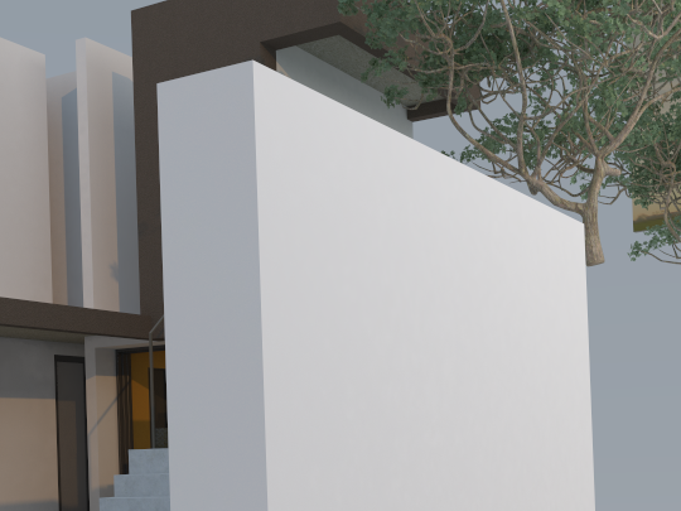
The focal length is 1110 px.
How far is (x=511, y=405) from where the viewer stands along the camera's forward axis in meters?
6.61

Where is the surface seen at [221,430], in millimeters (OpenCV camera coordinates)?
(-480, 702, 4435)

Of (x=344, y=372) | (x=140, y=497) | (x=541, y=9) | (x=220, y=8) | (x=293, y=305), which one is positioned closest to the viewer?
(x=293, y=305)

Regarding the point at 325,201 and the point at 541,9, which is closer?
the point at 325,201

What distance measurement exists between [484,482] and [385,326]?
1.39 m

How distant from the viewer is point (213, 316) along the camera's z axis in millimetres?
4519

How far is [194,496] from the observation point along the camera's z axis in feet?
14.6

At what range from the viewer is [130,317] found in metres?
12.3

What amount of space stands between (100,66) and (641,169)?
7.65m

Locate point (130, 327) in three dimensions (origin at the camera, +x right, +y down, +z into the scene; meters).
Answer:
(-2.31, 0.79, 12.28)

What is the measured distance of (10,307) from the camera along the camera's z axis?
10803 millimetres

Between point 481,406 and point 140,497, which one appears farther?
point 140,497

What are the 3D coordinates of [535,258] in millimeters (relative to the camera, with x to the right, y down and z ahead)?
(1249, 21, 7213)

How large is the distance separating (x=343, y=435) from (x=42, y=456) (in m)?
9.54

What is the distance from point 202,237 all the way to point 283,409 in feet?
2.54

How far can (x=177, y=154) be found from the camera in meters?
4.71

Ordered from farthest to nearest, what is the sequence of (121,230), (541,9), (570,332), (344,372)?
1. (121,230)
2. (541,9)
3. (570,332)
4. (344,372)

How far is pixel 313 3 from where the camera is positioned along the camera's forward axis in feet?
39.4

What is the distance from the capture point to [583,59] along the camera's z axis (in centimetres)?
996

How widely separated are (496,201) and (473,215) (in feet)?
1.23

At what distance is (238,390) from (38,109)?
10.7 metres

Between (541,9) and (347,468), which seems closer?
(347,468)

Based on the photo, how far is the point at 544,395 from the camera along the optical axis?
7.12 metres
